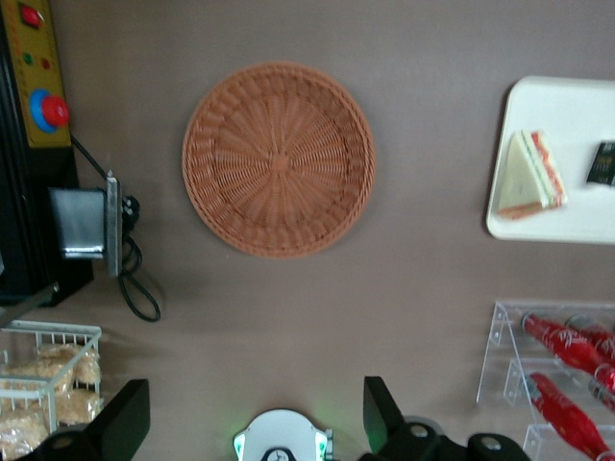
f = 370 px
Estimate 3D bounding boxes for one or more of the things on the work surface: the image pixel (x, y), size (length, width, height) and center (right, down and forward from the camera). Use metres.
round wicker basket: [279, 157]; [0.286, 0.284, 0.053]; [-0.045, -0.104, 0.595] m

